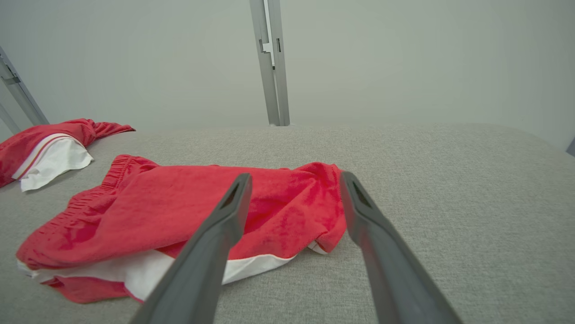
[INFO] the point at (137, 112) observed depth (cm): 83.8
[INFO] the point at (86, 156) to the point at (447, 246) dist (cm): 54.2
[INFO] the point at (289, 247)–the point at (137, 112) distance (cm): 90.9
[INFO] estimated depth of the point at (39, 162) (cm): 35.1
[INFO] Distance (the point at (39, 162), the point at (226, 159)) (cm): 32.2
